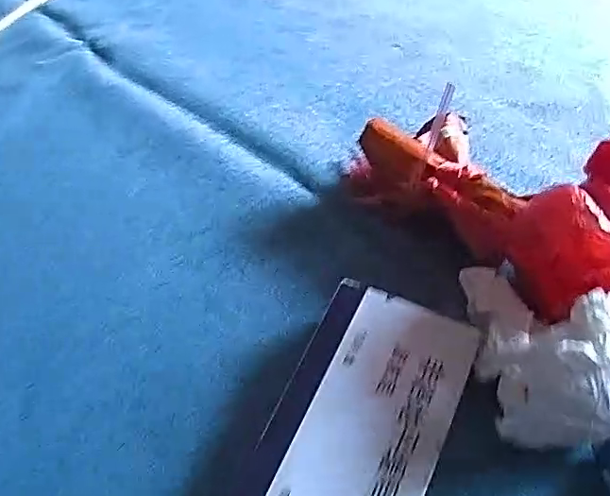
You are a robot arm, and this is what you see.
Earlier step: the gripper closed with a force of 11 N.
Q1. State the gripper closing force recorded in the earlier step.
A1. The gripper closed with a force of 11 N.

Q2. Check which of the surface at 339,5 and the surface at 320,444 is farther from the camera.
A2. surface at 339,5

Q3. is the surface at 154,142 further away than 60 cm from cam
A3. No.

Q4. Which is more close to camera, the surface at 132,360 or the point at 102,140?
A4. surface at 132,360

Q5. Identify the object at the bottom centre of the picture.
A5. It is a white, box-like item with dark printed text and a dark strip along its left side.

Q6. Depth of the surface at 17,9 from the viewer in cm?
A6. 42.0

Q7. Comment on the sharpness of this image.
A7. The image is somewhat soft and blurry, so the fine printing can't be read.

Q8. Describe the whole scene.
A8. A blue, fabric-like surface with a long crease or seam fills most of the view. On the right are crumpled red and white items, along with an orange-brown object and a thin translucent stick. A white item with dark printing lies near the bottom.

